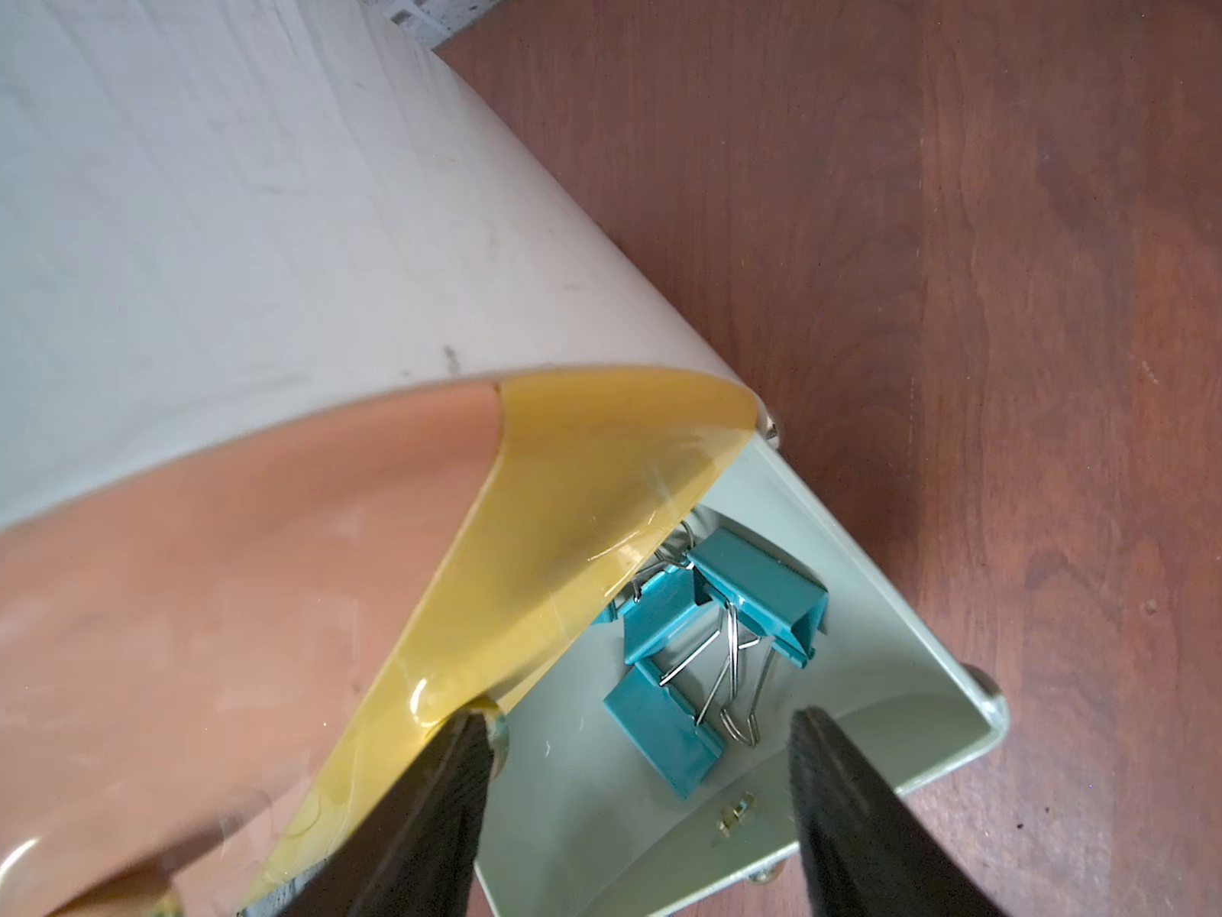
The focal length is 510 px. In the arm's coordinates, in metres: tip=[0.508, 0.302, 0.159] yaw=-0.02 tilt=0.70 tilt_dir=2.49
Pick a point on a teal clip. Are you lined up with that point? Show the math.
Teal clip: pixel (774, 597)
Going straight down, the gripper lands at: (825, 579)
Offset right in the image ~ -0.015 m
Offset up in the image ~ -0.006 m
Image right, in the arm's axes = (cos(yaw), sin(yaw)) = (cos(-0.02), sin(-0.02)) = (1.000, -0.020)
Image up, in the arm's axes = (-sin(yaw), cos(yaw)) = (0.020, 1.000)
Move = offset right * image right + offset up * image up = -0.015 * (1.000, -0.020) + (-0.006) * (0.020, 1.000) = (-0.015, -0.006) m
New position = tip + move = (0.508, 0.302) + (-0.015, -0.006) = (0.493, 0.296) m
Length of the move = sqrt((-0.015)**2 + (-0.006)**2) = 0.016 m
Lined up (within 0.02 m)? 0.016 < 0.02, so yes
